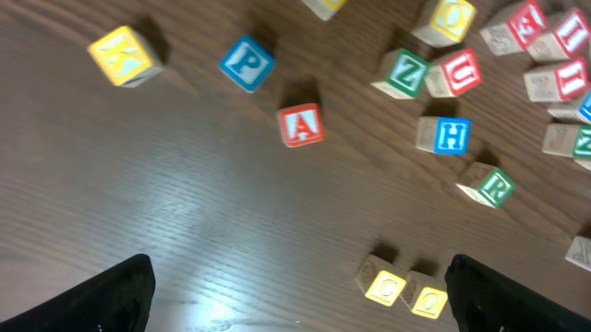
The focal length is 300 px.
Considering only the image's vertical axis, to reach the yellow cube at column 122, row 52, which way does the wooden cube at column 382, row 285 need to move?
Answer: up
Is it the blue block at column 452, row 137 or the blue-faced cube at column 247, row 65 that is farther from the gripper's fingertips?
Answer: the blue block
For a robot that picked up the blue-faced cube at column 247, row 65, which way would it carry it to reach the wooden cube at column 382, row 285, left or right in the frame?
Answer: right
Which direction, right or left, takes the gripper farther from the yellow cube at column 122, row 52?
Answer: right
